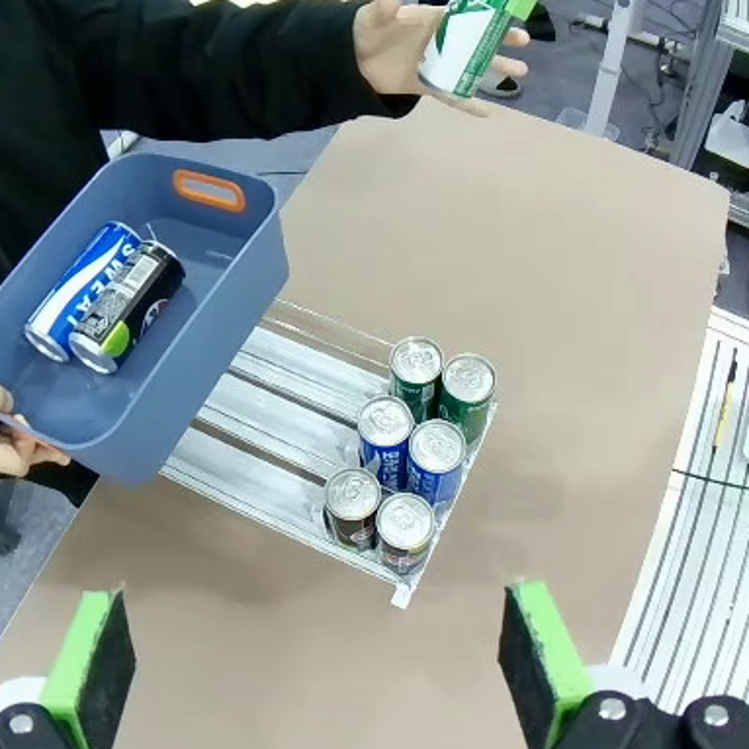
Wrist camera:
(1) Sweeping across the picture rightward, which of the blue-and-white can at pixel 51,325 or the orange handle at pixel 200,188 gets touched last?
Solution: the orange handle
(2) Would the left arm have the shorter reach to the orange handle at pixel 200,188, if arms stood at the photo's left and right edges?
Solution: yes
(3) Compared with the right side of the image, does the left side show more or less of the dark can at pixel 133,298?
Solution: more
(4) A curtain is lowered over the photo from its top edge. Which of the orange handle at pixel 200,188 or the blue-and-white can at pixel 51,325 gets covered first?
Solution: the orange handle
